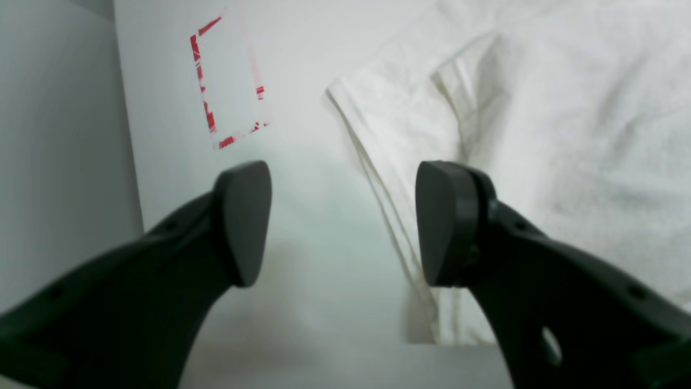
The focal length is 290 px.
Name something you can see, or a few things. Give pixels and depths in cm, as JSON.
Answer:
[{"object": "red tape rectangle", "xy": [226, 80], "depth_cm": 33.1}]

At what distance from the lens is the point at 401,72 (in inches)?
9.38

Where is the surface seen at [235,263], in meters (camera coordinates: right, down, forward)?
(-0.035, 0.020, 0.088)

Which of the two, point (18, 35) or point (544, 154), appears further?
point (18, 35)

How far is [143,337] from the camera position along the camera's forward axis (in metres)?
0.063

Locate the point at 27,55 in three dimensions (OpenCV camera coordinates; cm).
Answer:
(-55.0, -24.2, 48.4)

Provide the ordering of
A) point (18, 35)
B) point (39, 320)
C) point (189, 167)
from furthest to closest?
point (18, 35) → point (189, 167) → point (39, 320)

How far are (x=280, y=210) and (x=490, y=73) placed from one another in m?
0.210

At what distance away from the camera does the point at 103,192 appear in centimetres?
51.6

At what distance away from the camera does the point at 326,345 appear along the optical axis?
0.252 metres

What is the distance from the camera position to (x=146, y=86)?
0.401 meters

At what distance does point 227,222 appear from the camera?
8.4cm

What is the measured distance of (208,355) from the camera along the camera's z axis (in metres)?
0.318

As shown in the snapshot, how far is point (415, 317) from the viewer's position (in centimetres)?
22.0

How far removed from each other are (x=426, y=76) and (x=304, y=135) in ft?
0.392

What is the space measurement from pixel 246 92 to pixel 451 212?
297mm

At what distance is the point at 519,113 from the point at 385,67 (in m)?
0.111

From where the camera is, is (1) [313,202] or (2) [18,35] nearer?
(1) [313,202]
